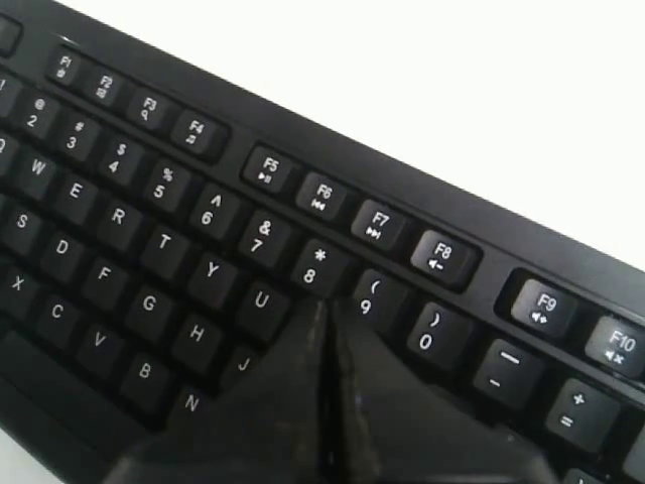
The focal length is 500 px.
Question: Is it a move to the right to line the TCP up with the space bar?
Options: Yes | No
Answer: No

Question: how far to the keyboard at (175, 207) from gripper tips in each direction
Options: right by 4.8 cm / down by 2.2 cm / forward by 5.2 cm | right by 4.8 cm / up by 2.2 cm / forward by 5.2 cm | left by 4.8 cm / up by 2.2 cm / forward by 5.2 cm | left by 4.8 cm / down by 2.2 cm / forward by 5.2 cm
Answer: left by 4.8 cm / up by 2.2 cm / forward by 5.2 cm

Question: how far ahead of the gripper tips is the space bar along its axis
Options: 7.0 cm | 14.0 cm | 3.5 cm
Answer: 3.5 cm

